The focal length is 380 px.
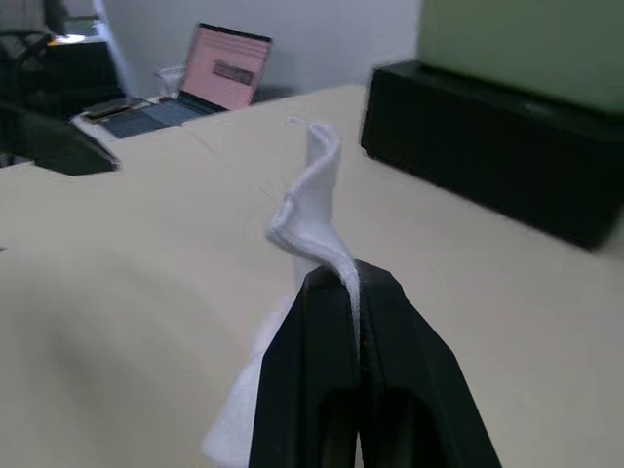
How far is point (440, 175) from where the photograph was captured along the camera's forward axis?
0.488 meters

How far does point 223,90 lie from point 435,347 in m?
1.052

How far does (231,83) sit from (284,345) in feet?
3.363

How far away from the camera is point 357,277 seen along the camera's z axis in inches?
3.01

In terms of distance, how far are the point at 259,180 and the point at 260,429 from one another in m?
0.447

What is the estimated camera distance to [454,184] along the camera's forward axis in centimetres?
47.9

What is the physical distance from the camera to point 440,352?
0.064m

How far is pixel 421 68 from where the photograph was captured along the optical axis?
1.653ft

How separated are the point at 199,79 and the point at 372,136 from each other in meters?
0.704

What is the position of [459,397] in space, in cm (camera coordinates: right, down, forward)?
(2.3, 2.6, 5.9)

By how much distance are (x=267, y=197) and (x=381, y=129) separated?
7.54 inches

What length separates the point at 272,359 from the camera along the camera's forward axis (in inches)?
2.51

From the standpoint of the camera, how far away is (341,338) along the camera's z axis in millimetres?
63

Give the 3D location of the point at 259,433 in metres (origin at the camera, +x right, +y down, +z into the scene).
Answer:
(-0.008, 0.030, 0.056)

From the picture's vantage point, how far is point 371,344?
0.205 ft

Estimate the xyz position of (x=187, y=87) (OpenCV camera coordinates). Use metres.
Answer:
(-0.356, -0.411, 1.081)

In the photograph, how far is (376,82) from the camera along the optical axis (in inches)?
19.66
